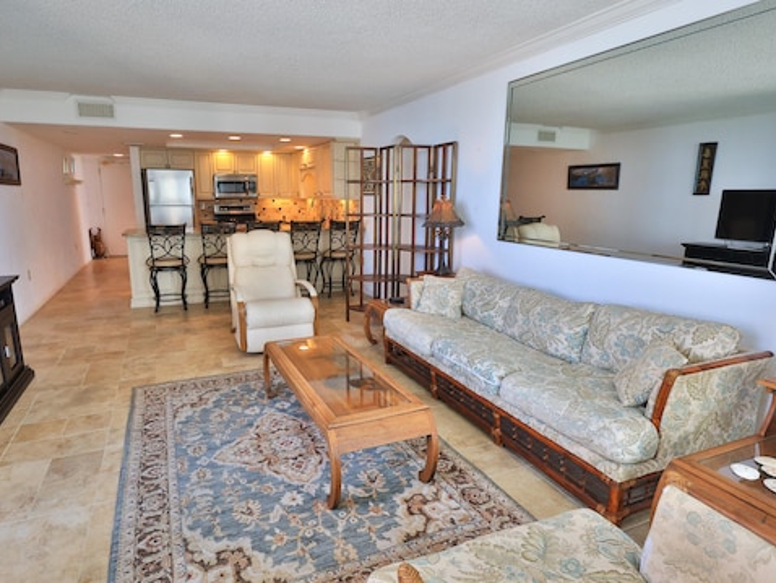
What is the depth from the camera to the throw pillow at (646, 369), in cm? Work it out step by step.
Edges: (619, 400), (675, 345)
Physical size across the line of sight ≈ 34.9 cm
Apparent size = √((675 − 619)² + (400 − 345)²) = 78 px
Focal length ≈ 470 px
Distance from the camera = focal length × physical size / apparent size = 470 × 34.9 / 78 = 210.3 cm
